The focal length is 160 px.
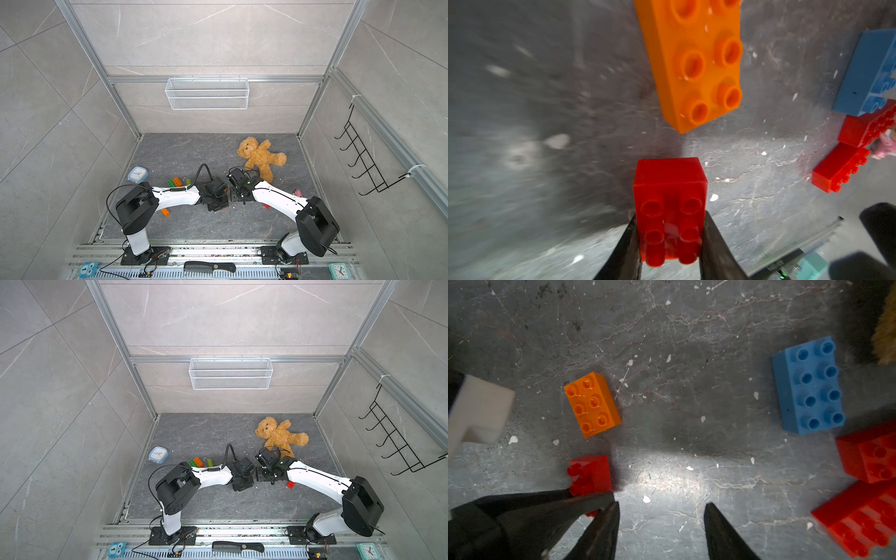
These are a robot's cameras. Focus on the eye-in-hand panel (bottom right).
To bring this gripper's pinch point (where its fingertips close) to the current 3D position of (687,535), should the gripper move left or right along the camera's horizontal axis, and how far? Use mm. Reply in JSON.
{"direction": "right", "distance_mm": 24}

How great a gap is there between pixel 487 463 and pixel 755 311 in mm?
316

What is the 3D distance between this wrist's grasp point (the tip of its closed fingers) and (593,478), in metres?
0.07

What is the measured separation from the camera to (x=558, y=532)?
0.353 ft

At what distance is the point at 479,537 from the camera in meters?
0.08

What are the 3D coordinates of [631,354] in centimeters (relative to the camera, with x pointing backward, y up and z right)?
(-14.9, 5.8, -3.2)

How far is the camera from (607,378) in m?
0.15

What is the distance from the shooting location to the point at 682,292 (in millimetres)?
138

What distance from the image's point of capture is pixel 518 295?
0.507 ft

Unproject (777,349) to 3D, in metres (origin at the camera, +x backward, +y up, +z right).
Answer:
(-0.135, 0.057, 0.098)

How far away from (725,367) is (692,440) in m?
0.07

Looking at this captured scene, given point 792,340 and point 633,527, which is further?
point 633,527

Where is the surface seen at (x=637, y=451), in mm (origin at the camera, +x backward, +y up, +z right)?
(-159, -29, -27)

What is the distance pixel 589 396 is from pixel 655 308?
3.73 inches

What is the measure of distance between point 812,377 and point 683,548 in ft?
0.61

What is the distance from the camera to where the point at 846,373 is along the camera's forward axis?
0.437 ft

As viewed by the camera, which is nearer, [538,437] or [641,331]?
[641,331]

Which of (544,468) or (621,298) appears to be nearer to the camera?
(621,298)

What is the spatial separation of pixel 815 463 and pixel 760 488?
52mm

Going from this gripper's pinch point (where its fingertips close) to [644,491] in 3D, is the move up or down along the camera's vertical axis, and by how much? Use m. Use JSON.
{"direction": "down", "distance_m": 0.018}

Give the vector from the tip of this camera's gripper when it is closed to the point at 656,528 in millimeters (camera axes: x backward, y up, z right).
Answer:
(-71, -55, -9)

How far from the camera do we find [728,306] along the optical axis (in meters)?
0.14

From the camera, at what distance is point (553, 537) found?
0.339 feet

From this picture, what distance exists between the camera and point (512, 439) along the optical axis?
17.4cm

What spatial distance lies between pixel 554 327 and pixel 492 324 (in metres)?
0.07
